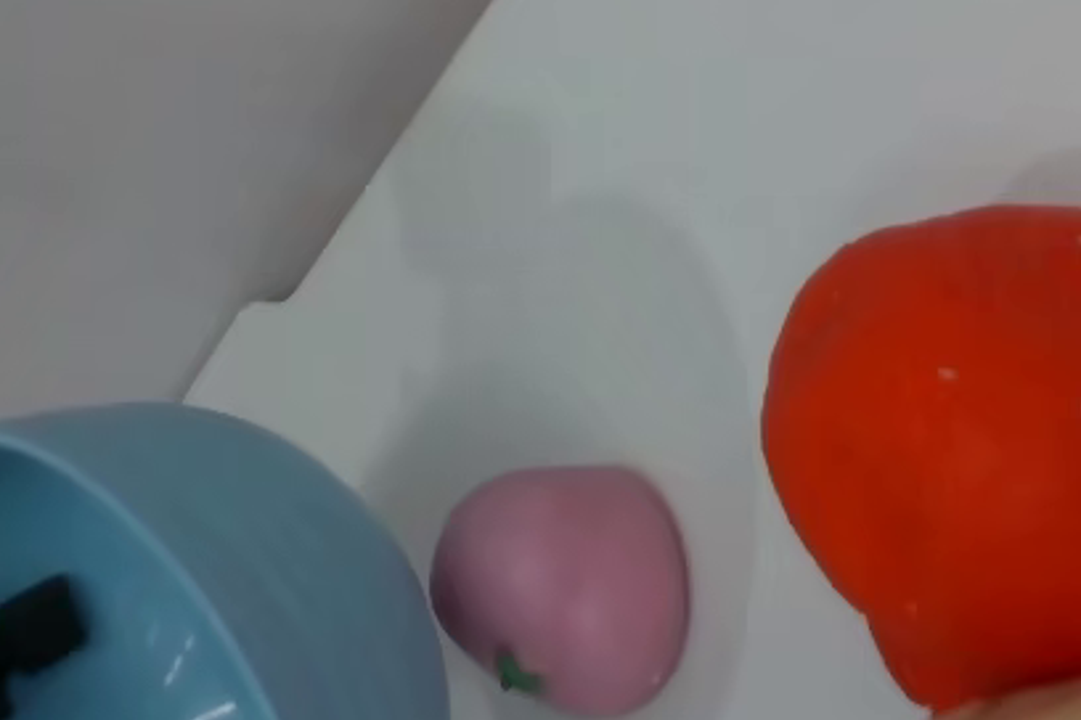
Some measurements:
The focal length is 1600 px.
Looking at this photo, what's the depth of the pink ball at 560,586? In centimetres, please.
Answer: 36.4 centimetres
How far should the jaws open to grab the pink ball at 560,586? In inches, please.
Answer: 2.5 inches
